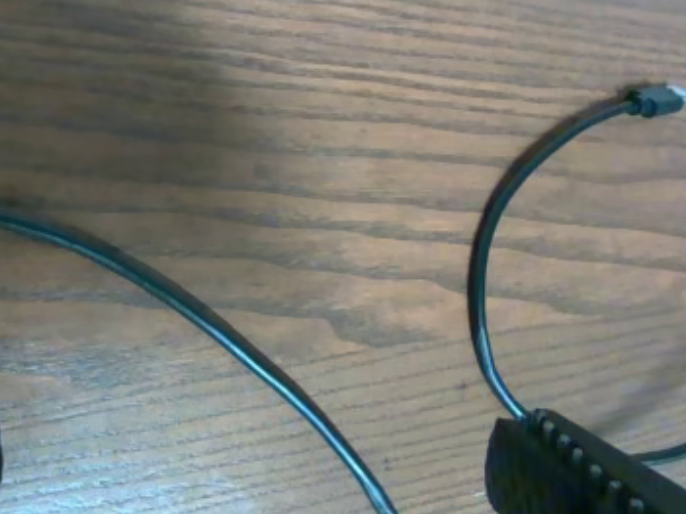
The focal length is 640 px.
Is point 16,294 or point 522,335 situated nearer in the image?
point 16,294

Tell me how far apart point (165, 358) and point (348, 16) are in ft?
0.424

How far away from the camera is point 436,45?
235 millimetres

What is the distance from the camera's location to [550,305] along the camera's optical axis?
250 millimetres

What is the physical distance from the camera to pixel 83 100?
16.7 cm

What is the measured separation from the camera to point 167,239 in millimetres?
177

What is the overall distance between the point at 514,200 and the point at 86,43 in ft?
0.527

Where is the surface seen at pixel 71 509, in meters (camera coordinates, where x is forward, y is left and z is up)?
(0.157, 0.070, -0.065)

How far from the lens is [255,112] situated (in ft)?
0.637

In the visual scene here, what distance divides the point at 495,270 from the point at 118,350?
0.448ft

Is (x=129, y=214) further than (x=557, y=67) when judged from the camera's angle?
No

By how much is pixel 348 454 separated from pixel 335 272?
0.055 metres

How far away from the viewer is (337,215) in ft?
0.677

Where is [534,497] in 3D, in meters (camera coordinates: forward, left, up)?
(0.100, -0.027, -0.035)

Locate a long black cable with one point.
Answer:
[186,309]

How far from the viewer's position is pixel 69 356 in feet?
0.525

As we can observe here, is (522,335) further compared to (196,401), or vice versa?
(522,335)

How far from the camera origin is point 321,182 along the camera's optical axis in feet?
0.670
